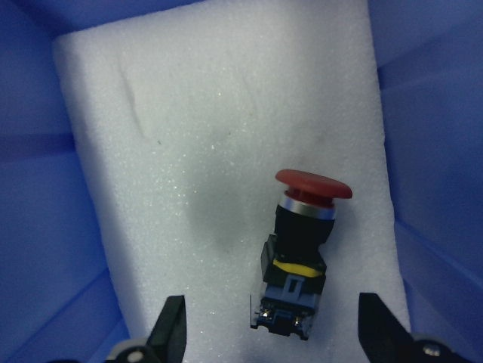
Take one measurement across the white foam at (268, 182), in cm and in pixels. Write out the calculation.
True size ≈ 17.4 cm
Opposite edges: (95, 205), (385, 168)
Apparent size = √((385 − 95)² + (205 − 168)²) = 292 px
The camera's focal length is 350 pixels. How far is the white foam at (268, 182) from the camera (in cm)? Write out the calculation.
Distance from the camera = focal length × true size / apparent size = 350 × 17.4 / 292 = 20.9 cm
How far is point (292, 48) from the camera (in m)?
0.19
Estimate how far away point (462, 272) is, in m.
0.14
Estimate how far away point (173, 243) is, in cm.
21.8
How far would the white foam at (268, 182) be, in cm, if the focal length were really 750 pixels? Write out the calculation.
Distance from the camera = focal length × true size / apparent size = 750 × 17.4 / 292 = 44.7 cm
